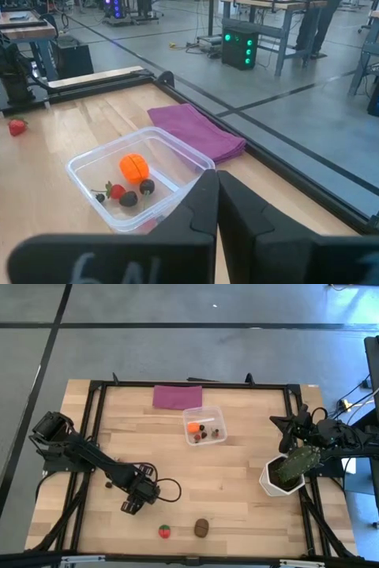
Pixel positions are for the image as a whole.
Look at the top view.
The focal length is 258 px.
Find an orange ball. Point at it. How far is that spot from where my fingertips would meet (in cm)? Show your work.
Where the fingertips would meet: pixel (218, 184), depth ≈ 10.9 cm
Orange ball: pixel (135, 167), depth ≈ 41.1 cm
Forward = object depth - fingertip depth = 41.1 - 10.9 = 30.2 cm
Right of the fingertips ≈ -10.3 cm
Down from the fingertips ≈ 2.5 cm
Distance = sqrt(forward^2 + right^2 + down^2) = sqrt(30.2^2 + (-10.3)^2 + 2.5^2) = 32.0 cm
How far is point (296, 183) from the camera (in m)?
0.43
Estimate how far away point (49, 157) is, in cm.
50.2
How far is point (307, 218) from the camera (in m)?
0.38
